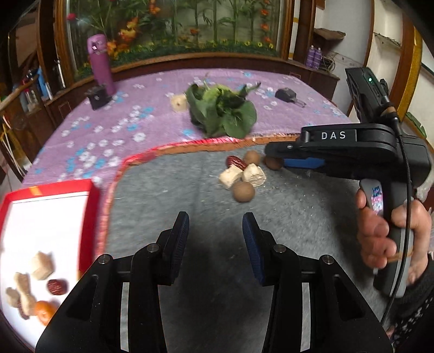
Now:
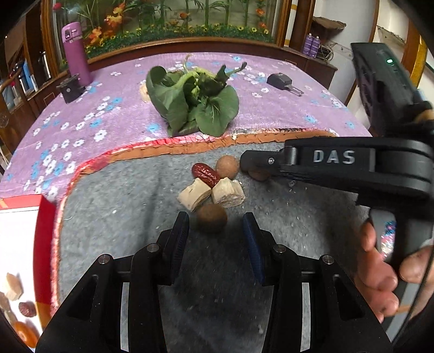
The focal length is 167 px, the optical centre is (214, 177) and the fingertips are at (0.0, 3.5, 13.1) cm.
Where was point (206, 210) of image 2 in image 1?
[240, 186]
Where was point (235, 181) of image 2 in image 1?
[259, 167]
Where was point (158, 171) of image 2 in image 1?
[200, 162]
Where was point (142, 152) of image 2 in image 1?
[185, 148]
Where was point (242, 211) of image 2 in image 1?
[263, 190]
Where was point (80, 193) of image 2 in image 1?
[132, 178]
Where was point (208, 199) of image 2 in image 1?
[239, 180]
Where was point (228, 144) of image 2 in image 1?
[250, 144]
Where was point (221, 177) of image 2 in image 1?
[249, 164]
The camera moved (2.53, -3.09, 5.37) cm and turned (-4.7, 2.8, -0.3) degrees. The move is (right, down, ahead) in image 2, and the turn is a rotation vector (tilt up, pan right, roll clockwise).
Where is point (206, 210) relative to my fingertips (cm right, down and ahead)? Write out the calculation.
Same point in image 1: (240, 186)
Lens distortion: small
Corrected for the turn = (240, 186) rotated by (4.7, -2.8, 0.3) degrees = (232, 172)
Disparity in y = 172 - 210 = -38 px
Pixels from centre = 172 - 177 = -5 px
Depth = (focal length × move down - pixels from centre × move ahead) / disparity = (167 × (-3.09) - (-5) × 5.37) / (-38) = (-516.03 - (-26.85)) / (-38) = -489.18 / (-38) = 12.9 cm
Right of the camera = (x - centre x) × depth / focal length = (206 - 214) × 12.9 / 167 = -0.6 cm
Down from the camera = (y - centre y) × depth / focal length = (210 - 177) × 12.9 / 167 = 2.5 cm
From the fingertips = (right, down, depth) - fingertips = (-0.6, 2.5, 12.9) - (0.0, 3.5, 13.1) = (-0.6, -1.0, -0.2) cm
If I closed now, would that point be between the fingertips? yes
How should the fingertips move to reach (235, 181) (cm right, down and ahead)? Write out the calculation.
Same point in image 1: (259, 167)
Lens distortion: small
Corrected for the turn = (259, 167) rotated by (4.7, -2.8, 0.3) degrees = (251, 154)
Disparity in y = 154 - 181 = -27 px
Pixels from centre = 154 - 177 = -23 px
Depth = (focal length × move down - pixels from centre × move ahead) / disparity = (167 × (-3.09) - (-23) × 5.37) / (-27) = (-516.03 - (-123.51)) / (-27) = -392.52 / (-27) = 14.5 cm
Right of the camera = (x - centre x) × depth / focal length = (235 - 214) × 14.5 / 167 = 1.8 cm
Down from the camera = (y - centre y) × depth / focal length = (181 - 177) × 14.5 / 167 = 0.3 cm
From the fingertips = (right, down, depth) - fingertips = (1.8, 0.3, 14.5) - (0.0, 3.5, 13.1) = (1.8, -3.2, 1.4) cm
If I closed now, would that point be between the fingertips? no
